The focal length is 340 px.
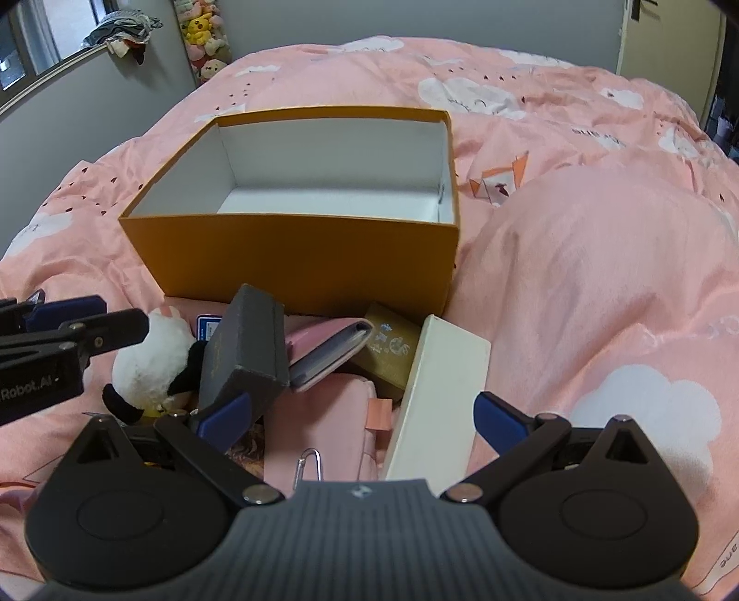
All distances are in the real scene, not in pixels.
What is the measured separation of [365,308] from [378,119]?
23.7cm

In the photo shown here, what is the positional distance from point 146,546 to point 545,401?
238mm

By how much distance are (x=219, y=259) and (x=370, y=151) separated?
236 millimetres

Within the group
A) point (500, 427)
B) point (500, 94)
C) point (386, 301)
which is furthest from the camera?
point (500, 94)

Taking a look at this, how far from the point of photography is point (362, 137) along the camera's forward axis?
15.59 inches

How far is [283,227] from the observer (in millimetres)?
259

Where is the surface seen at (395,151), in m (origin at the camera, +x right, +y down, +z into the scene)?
(0.029, -0.198, 0.401)

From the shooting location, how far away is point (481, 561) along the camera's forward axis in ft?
0.128

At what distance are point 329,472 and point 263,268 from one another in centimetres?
18.1

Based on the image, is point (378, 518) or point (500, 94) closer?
point (378, 518)

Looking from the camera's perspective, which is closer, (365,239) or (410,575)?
(410,575)

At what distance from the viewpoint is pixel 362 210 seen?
438mm

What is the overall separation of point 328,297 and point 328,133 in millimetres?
229

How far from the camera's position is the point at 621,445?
71 mm

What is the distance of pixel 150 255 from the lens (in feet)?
0.980

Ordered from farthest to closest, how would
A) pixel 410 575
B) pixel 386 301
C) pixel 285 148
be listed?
1. pixel 285 148
2. pixel 386 301
3. pixel 410 575

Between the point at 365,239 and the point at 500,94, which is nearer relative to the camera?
the point at 365,239

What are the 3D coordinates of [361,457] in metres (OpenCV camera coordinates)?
(-0.008, 0.109, 0.240)

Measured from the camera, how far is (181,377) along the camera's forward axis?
23.8cm

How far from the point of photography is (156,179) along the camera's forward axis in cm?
31.1

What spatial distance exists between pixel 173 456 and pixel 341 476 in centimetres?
19.3

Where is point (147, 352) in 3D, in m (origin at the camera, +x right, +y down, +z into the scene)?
(-0.177, 0.033, 0.229)

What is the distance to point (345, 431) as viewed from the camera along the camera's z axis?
0.803 feet
